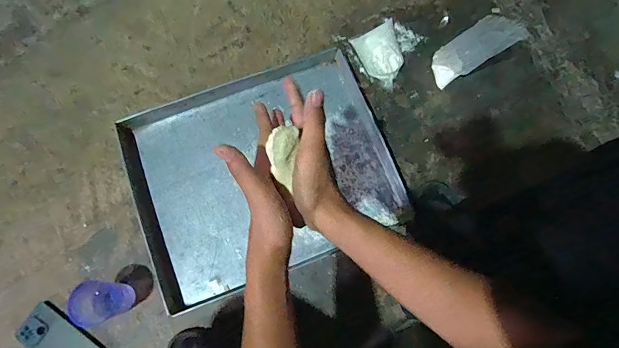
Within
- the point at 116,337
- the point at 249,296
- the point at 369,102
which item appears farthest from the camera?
the point at 369,102

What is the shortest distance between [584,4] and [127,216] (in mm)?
1401

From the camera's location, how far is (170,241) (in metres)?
0.746

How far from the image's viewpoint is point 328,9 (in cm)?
90.6

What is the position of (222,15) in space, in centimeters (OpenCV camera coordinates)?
(-21.5, -39.0, 88.6)

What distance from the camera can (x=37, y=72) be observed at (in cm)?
84.9

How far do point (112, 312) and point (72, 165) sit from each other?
32.5 cm

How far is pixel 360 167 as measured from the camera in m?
0.791

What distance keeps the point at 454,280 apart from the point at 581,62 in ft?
2.686

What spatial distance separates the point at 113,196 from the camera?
767mm

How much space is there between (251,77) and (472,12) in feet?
1.997

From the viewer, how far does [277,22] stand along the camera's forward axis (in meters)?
0.893

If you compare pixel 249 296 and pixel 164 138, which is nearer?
pixel 249 296

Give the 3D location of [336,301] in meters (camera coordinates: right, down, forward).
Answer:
(0.056, 0.263, 0.742)

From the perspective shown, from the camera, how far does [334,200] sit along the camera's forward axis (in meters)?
0.366

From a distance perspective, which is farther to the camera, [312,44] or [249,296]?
[312,44]

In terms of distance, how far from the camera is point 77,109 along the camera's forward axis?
81.5cm

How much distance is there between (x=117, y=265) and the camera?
726 mm

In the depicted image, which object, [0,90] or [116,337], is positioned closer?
[116,337]

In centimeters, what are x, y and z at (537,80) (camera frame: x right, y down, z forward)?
(54.5, -22.4, 86.3)

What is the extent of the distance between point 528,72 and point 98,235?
3.392ft

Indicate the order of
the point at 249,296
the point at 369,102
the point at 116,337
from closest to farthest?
the point at 249,296, the point at 116,337, the point at 369,102

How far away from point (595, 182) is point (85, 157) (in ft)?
2.935
